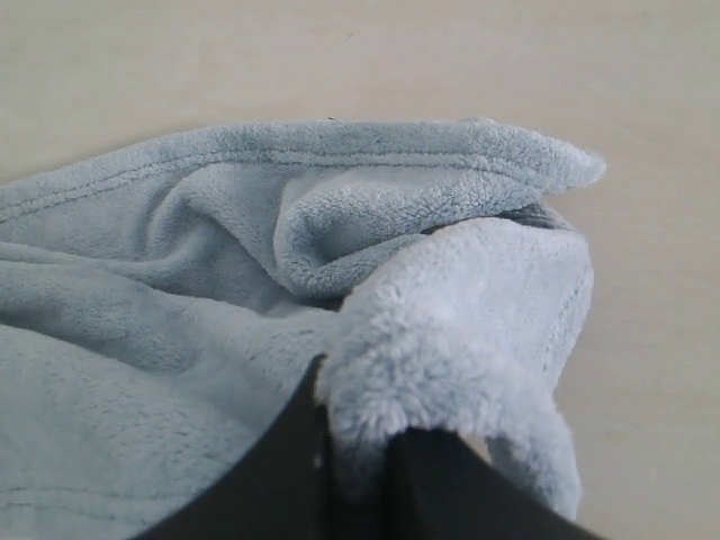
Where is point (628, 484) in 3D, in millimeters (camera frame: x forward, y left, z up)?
(260, -126, -111)

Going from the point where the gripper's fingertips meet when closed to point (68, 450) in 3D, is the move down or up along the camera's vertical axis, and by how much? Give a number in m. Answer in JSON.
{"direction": "down", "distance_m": 0.046}

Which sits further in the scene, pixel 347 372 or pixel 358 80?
pixel 358 80

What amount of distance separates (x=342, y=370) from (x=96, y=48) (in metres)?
0.386

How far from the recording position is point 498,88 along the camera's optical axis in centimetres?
33.2

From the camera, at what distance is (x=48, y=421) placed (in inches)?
8.65

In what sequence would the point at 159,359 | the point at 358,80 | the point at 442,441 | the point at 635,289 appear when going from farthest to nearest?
the point at 358,80, the point at 635,289, the point at 159,359, the point at 442,441

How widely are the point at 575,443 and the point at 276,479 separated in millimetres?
237

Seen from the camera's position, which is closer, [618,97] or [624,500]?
[624,500]

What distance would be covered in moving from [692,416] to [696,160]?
13.3 centimetres

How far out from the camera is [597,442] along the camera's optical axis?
0.267 metres

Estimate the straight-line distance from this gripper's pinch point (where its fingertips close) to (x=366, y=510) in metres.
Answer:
0.028

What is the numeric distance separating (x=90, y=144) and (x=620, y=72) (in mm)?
333

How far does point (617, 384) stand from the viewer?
0.274m

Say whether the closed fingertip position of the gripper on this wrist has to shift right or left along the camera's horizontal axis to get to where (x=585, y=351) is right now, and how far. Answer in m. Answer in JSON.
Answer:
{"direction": "right", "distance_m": 0.115}

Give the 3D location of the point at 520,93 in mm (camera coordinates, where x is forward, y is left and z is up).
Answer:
(328, -96, 90)

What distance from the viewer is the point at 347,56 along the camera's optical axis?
35.7cm

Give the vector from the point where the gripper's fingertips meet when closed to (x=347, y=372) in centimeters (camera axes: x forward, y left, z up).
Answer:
(-2.5, 0.1, 1.0)

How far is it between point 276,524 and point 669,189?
0.985 feet

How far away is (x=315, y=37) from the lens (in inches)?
14.41

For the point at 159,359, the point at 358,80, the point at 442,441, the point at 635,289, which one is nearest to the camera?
the point at 442,441

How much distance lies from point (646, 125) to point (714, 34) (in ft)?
0.232

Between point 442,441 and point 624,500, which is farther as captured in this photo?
point 624,500

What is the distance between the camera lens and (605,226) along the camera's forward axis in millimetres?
297

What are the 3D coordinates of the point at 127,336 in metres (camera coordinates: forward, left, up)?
(0.241, 0.099, -0.039)

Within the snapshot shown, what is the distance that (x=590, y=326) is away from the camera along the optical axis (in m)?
0.284

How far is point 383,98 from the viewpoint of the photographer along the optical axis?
343 mm
